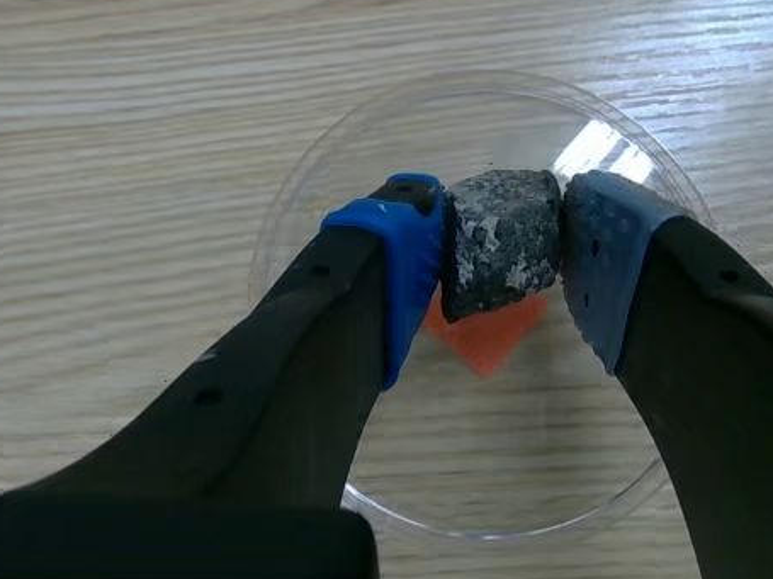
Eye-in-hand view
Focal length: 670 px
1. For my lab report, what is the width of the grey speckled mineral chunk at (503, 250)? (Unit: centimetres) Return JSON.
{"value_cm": 2.5}
